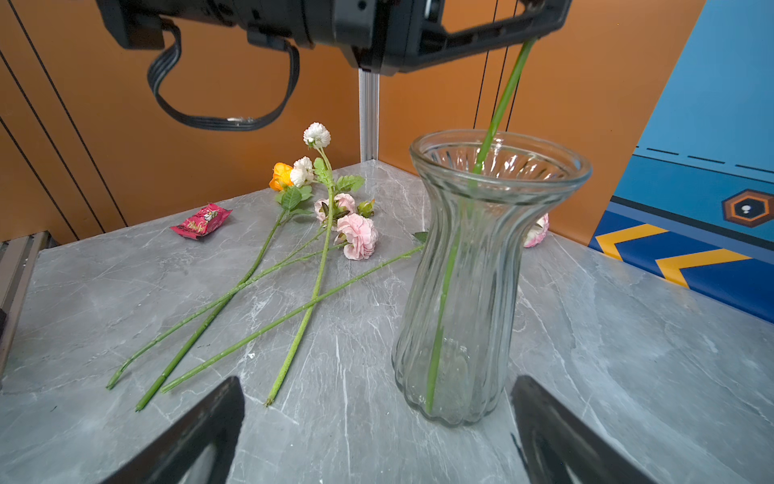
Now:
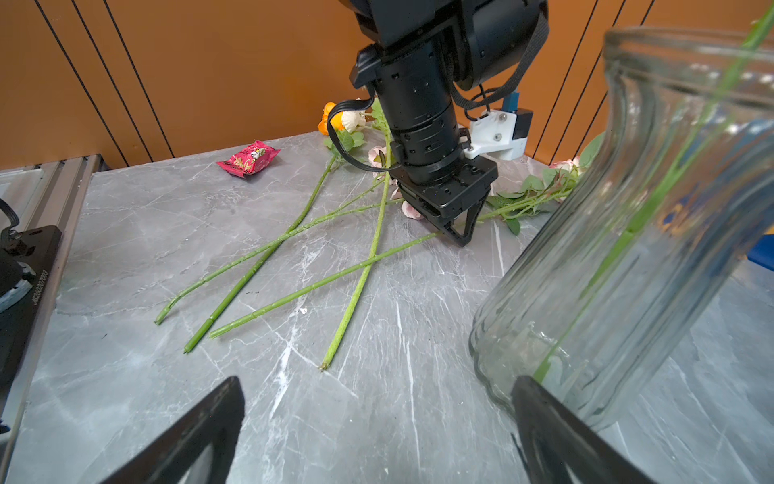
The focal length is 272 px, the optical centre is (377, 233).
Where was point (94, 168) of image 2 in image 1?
[42, 246]
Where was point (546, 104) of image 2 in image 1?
hidden
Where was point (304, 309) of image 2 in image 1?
[252, 354]
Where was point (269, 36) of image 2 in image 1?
[218, 110]
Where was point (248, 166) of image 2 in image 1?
[201, 228]
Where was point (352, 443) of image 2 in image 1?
[292, 464]
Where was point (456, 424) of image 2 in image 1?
[382, 432]
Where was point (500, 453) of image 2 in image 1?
[416, 449]
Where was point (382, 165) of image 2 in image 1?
[326, 214]
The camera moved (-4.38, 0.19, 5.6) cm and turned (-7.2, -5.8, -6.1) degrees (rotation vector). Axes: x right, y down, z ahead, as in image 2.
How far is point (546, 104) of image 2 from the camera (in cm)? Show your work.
Same point in image 1: hidden, so can't triangulate
Depth by eye: about 52.9 cm
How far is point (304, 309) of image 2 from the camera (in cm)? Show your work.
Same point in image 1: (252, 354)
Lens distortion: small, but non-square pixels can throw off triangulation
Depth by eye: about 26.2 cm
